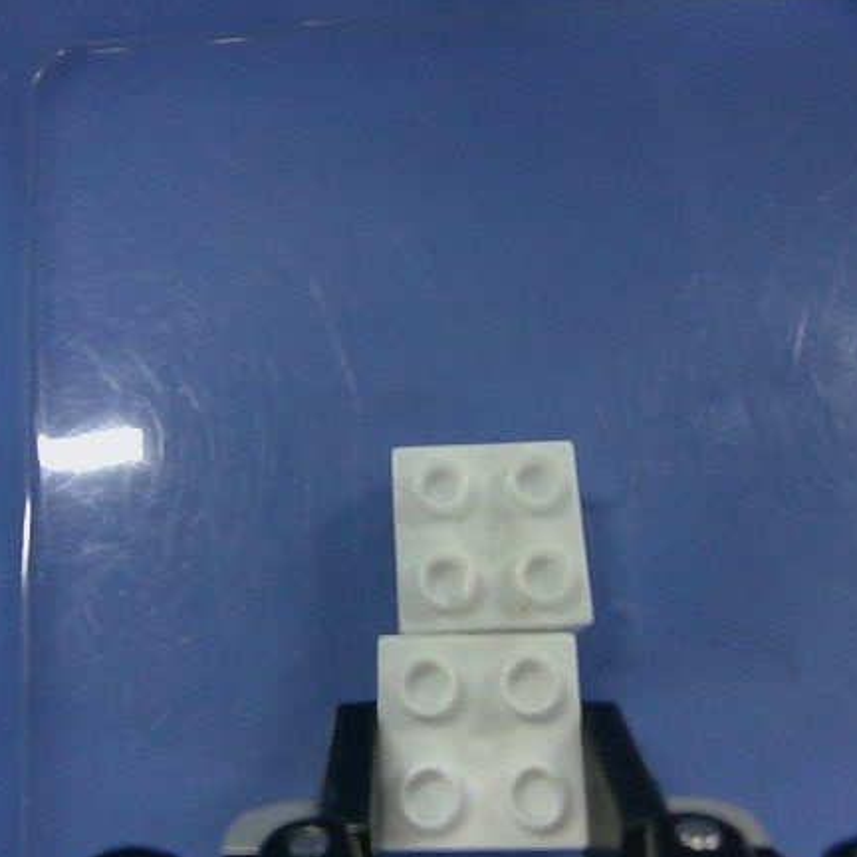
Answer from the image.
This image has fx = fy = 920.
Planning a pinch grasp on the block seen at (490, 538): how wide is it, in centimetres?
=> 3.1 cm
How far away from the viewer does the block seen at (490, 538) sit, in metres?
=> 0.155 m
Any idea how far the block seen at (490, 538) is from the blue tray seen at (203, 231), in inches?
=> 3.8 in
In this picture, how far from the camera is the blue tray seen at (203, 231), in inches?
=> 7.9 in
